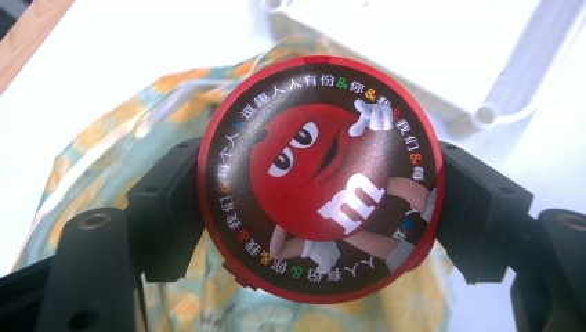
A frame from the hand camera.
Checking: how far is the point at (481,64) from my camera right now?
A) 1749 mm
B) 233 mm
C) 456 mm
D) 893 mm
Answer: B) 233 mm
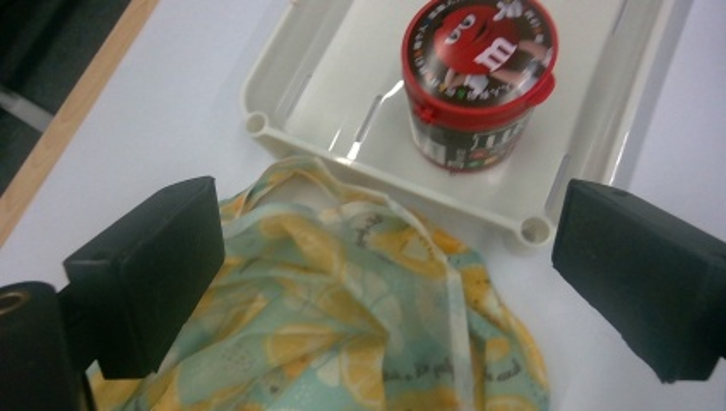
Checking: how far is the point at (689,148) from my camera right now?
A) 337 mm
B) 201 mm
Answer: B) 201 mm
